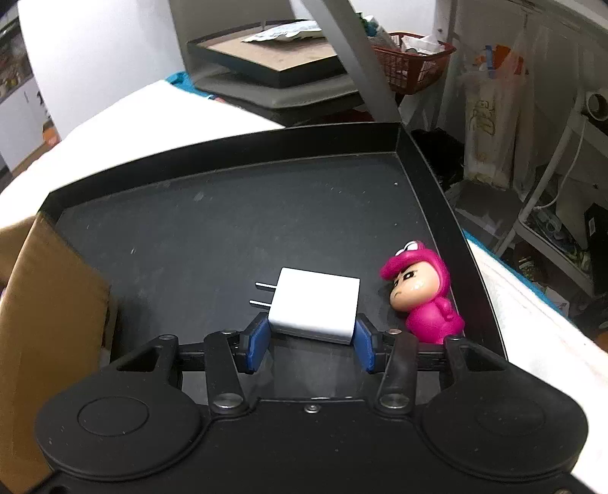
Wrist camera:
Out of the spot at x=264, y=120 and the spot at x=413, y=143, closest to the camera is the spot at x=413, y=143.
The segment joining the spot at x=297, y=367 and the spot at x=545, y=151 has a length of 53 cm.
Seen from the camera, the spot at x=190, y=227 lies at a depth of 22 cm.
